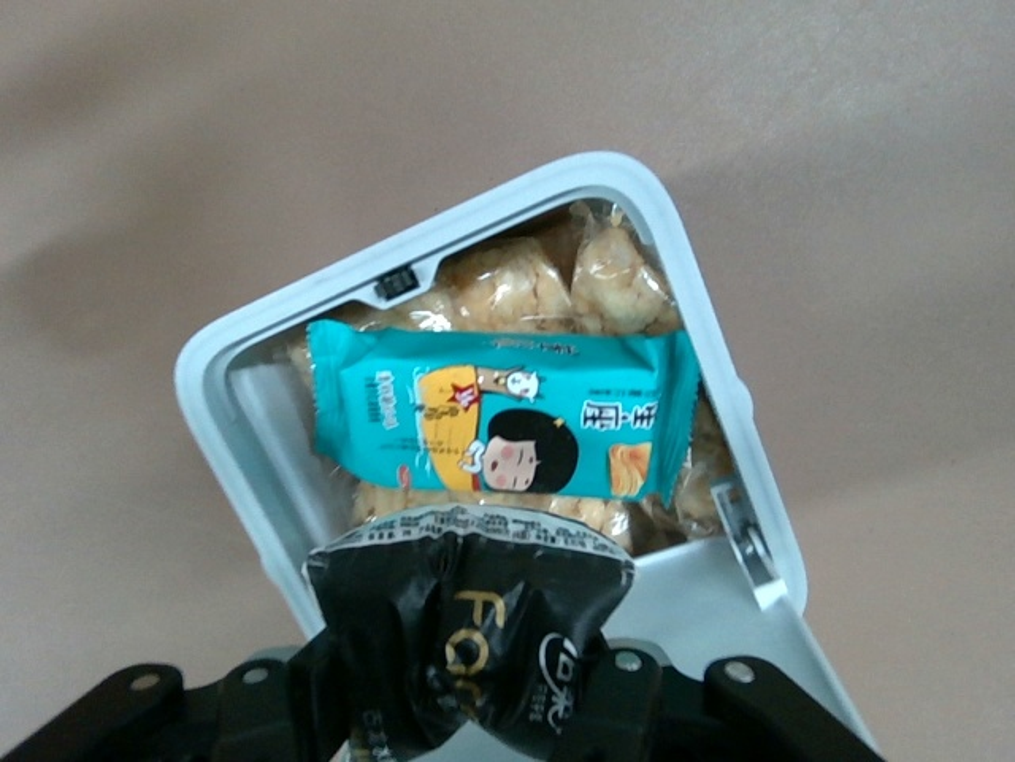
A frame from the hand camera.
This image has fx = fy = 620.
Suppose the image is cut in two down the middle and only the left piece is saved. Is the part of the container near (714, 599) in the saved piece?
A: no
B: yes
=> A: no
If both were identical tools, which would look larger to this wrist camera, the black snack packet near (467, 611) or the teal packet near (582, 416)?
A: the black snack packet
B: the teal packet
=> A: the black snack packet
Is it correct to say that the black snack packet near (467, 611) sits farther from the camera than the teal packet near (582, 416)?
A: yes
B: no
=> B: no
